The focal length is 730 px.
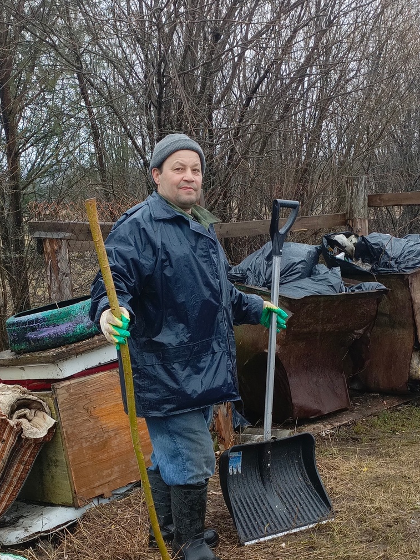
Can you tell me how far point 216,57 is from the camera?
22.2 feet

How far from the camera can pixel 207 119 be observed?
6844mm

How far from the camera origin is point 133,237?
3.16 meters

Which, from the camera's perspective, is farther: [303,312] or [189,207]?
[303,312]

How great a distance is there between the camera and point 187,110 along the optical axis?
650 cm

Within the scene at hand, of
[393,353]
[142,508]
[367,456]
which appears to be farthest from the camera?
[393,353]

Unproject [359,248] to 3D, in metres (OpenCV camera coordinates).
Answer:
(1.22, -0.24, 6.10)

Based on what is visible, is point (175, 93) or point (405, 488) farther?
point (175, 93)

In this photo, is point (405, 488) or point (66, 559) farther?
point (405, 488)

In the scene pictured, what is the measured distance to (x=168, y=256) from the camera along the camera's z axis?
319 cm

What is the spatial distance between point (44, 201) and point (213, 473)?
374 centimetres

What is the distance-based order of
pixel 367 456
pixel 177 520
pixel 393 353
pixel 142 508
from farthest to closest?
pixel 393 353, pixel 367 456, pixel 142 508, pixel 177 520

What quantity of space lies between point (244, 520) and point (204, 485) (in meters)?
0.42

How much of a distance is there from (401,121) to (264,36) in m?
4.26

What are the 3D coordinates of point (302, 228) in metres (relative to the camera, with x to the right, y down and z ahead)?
(0.83, -0.44, 6.73)

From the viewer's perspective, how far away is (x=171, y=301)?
3.22m

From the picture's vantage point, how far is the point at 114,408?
4.09 meters

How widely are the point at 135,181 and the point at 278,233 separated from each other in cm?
283

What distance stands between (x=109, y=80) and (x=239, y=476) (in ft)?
13.3

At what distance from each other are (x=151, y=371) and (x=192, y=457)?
45 cm

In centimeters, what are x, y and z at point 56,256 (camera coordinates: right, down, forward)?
(-108, -16, 525)

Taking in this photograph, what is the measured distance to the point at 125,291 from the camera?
3063mm

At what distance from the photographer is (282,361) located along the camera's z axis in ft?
17.3
